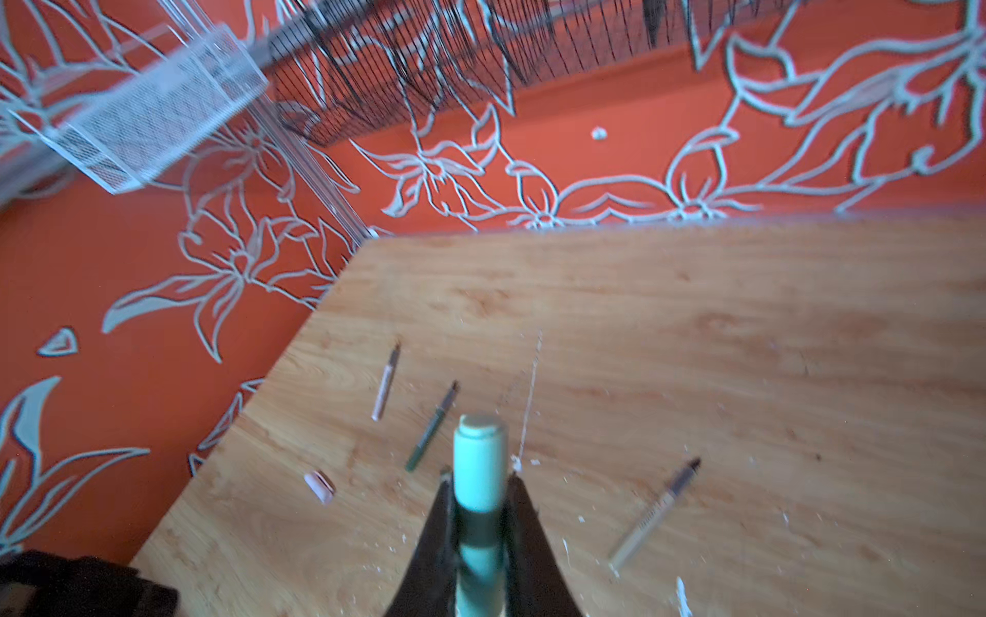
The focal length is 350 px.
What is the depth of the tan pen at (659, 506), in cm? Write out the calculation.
Real size ≈ 12.4 cm
Opposite edges: (610, 568), (699, 458)
Apparent size = sqrt((699 - 610)^2 + (568 - 458)^2) = 141 px
Depth = focal length * real size / apparent size = 350 * 12.4 / 141 = 30.8 cm
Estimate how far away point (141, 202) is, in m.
0.563
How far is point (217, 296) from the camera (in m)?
0.657
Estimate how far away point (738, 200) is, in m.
0.478
